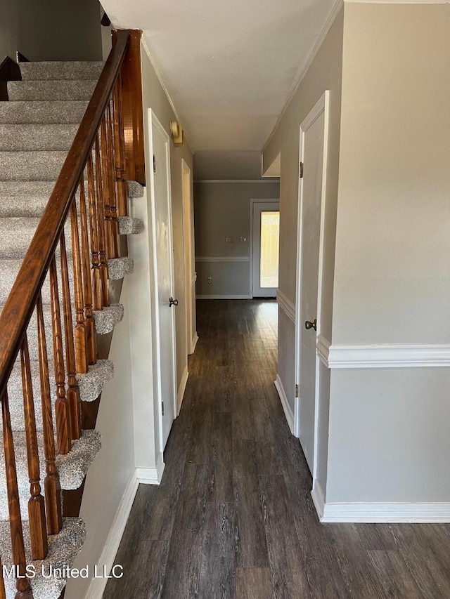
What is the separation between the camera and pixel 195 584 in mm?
1514

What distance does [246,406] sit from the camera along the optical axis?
303 cm

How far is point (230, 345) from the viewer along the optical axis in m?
4.62

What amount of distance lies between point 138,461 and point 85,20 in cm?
339

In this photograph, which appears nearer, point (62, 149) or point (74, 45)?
point (62, 149)

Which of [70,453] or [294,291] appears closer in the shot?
[70,453]

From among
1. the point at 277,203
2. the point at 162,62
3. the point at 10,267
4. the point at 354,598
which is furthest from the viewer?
the point at 277,203

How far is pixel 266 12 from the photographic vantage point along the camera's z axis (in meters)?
1.56

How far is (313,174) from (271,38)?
66 centimetres

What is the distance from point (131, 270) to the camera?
1604 millimetres

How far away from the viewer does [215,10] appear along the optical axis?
60.8 inches

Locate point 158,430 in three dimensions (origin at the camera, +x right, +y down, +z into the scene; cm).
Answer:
(-39, 76, 219)

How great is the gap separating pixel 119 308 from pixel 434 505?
1758 millimetres

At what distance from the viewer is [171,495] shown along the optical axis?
2.04m

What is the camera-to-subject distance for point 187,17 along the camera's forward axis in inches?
63.0

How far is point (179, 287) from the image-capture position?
3.24 meters

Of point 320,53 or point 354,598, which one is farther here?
point 320,53

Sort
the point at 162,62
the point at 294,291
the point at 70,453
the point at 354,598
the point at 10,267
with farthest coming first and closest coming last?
the point at 294,291
the point at 162,62
the point at 10,267
the point at 354,598
the point at 70,453

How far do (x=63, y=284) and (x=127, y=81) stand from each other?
44.9 inches

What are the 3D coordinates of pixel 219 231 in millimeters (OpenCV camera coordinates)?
(-103, -1338, 7383)

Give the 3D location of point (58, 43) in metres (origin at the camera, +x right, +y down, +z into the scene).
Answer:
(-1.37, -2.12, 3.11)

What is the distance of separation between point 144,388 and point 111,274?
2.85 feet

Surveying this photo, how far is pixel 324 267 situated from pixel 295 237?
761mm
